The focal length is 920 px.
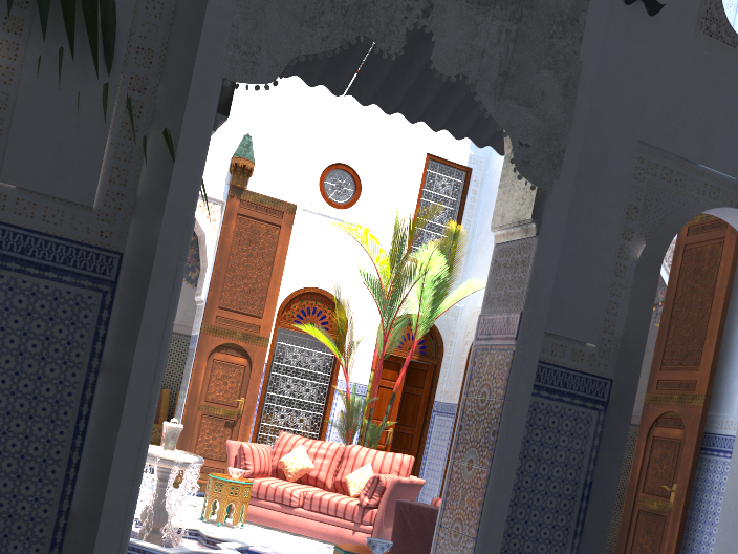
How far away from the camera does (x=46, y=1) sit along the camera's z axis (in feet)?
8.63

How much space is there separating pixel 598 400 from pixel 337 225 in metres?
4.18

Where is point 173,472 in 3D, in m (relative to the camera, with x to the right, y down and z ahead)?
(-1.03, 1.03, 4.76)

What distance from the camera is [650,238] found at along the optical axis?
3514 millimetres

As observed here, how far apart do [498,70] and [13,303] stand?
63.3 inches

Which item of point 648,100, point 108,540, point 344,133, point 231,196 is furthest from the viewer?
point 344,133

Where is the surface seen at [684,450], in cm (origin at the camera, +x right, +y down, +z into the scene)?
(181, 99, 514)

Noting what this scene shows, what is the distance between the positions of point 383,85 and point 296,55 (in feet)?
3.81

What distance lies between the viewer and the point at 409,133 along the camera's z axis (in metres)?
8.33

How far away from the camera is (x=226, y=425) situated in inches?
293

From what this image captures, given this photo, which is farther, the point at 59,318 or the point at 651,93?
the point at 651,93

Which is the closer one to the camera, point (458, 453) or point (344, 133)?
point (458, 453)

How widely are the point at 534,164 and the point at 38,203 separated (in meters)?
1.50

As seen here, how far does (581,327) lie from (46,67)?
1.96m

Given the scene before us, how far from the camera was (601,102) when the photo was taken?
11.3ft

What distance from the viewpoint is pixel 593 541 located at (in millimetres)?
3249

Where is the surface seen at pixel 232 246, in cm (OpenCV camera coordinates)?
(-110, -24, 757)

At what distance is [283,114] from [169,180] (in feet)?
16.9

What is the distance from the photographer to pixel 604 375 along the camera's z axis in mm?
3400

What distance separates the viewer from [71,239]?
8.90ft

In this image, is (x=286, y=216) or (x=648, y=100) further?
(x=286, y=216)

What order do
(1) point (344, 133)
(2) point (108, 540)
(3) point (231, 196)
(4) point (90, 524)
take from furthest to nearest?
(1) point (344, 133) > (3) point (231, 196) > (4) point (90, 524) > (2) point (108, 540)

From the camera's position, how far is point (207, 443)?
737 cm
